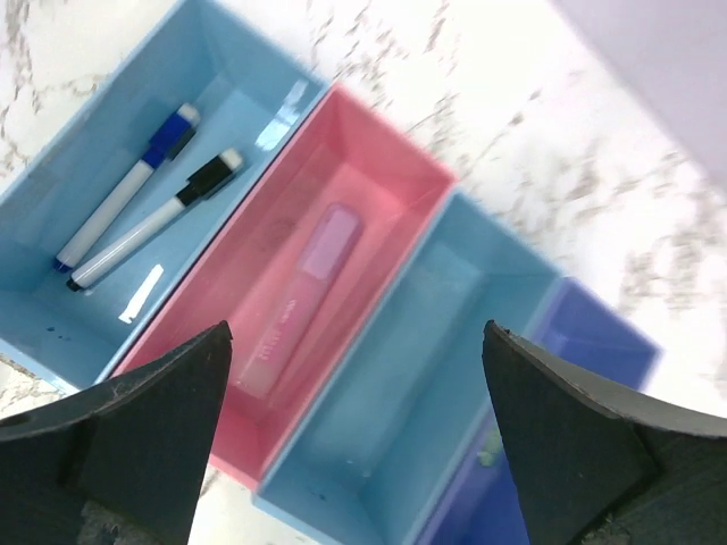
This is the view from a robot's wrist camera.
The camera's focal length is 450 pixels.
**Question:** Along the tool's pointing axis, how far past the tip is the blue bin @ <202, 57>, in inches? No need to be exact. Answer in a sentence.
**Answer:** The remaining forward travel before the fingers are even with the blue bin @ <202, 57> is 6 inches.

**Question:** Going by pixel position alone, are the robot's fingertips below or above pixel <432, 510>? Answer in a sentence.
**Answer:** The robot's fingertips appear above pixel <432, 510> in the picture.

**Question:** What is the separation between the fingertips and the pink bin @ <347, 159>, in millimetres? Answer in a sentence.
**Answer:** Right now, the pink bin @ <347, 159> is 148 millimetres from the gripper tips.

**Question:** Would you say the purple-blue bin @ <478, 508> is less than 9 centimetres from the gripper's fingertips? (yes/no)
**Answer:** No

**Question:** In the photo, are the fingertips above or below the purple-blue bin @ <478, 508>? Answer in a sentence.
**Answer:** The fingertips appear above the purple-blue bin @ <478, 508> in the photo.

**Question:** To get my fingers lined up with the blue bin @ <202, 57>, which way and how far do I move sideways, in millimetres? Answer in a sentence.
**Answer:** The TCP must translate sideways to align with the blue bin @ <202, 57>, by 81 millimetres to the left.

